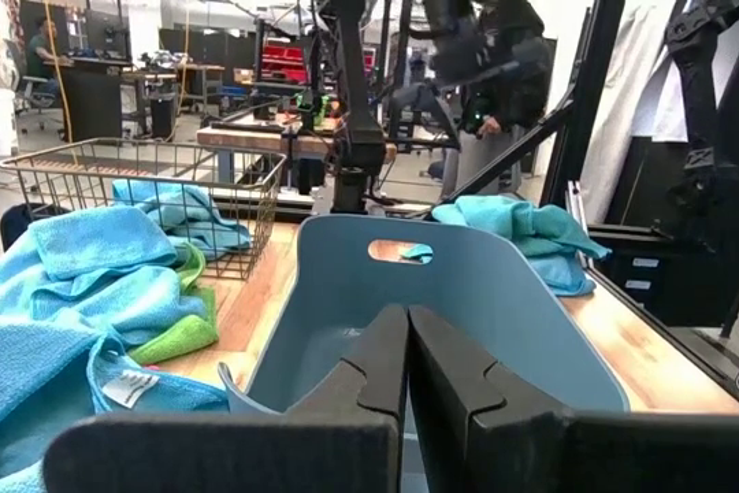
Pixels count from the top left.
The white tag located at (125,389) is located twenty-four centimetres from the end effector's fingertips.
